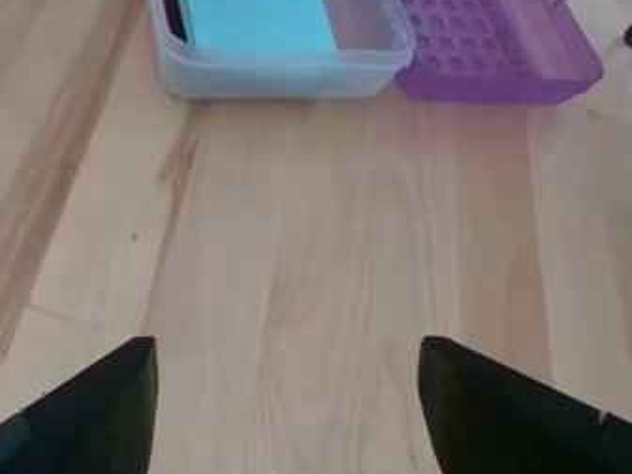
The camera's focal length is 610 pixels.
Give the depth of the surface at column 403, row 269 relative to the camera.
About 29.2 cm

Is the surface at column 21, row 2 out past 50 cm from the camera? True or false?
False

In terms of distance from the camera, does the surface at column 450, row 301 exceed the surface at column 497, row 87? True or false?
False

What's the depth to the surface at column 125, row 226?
About 24.6 cm

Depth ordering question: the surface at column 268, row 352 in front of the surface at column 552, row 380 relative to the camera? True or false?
True

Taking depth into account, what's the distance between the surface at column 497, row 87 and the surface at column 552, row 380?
About 16.3 cm

